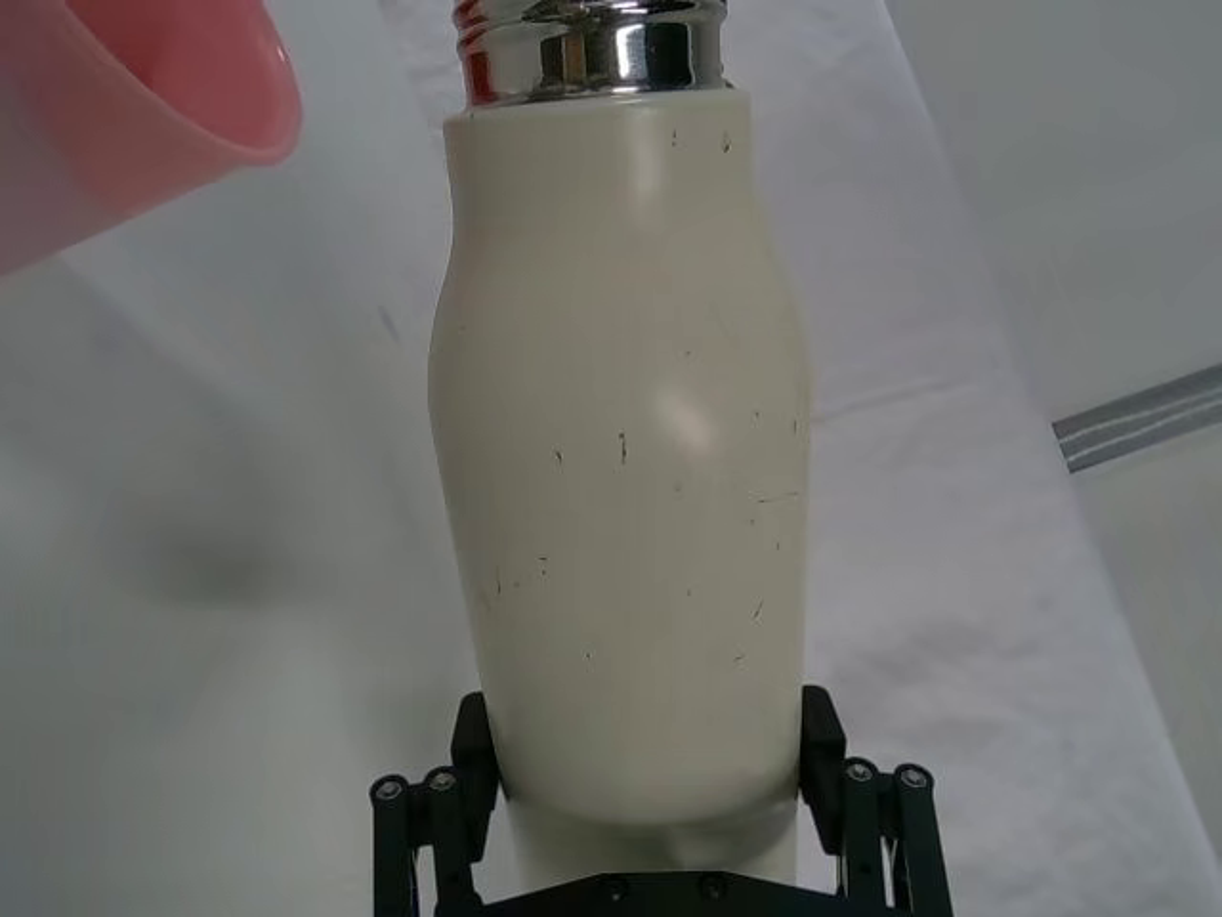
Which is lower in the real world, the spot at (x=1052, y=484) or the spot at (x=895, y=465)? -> the spot at (x=895, y=465)
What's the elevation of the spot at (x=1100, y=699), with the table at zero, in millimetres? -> 276 millimeters
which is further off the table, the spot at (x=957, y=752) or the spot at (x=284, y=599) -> the spot at (x=957, y=752)
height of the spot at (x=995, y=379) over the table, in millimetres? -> 287 millimeters
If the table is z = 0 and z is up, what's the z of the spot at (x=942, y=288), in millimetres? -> 277 millimeters
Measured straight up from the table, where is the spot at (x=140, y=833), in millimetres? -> 0 millimeters
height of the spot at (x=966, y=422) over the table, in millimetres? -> 260 millimeters
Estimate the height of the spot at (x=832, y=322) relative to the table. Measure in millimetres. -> 203 millimeters
